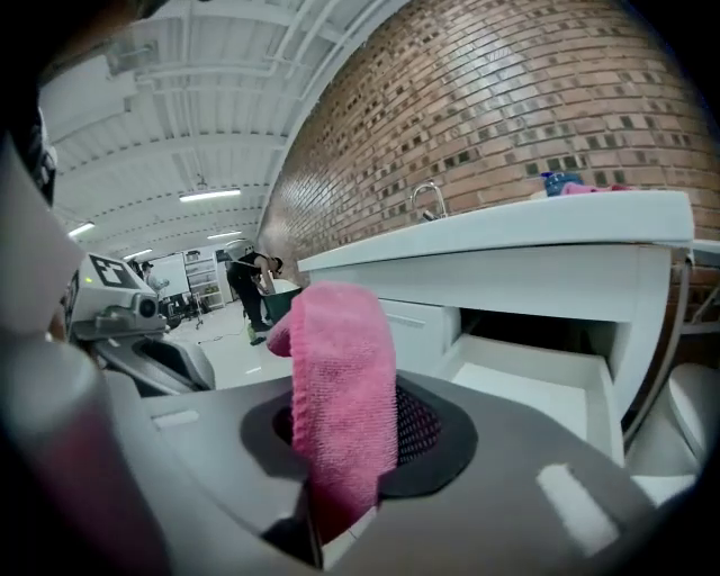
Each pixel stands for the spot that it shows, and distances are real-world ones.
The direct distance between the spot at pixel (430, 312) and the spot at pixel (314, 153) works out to 6.1 ft.
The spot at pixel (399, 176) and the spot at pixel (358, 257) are 2.2 ft apart.
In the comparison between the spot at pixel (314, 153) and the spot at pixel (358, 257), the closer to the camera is the spot at pixel (358, 257).
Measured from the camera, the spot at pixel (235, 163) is 7.5 ft away.
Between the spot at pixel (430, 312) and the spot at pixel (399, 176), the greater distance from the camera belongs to the spot at pixel (399, 176).
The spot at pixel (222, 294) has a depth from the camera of 13.7 ft.
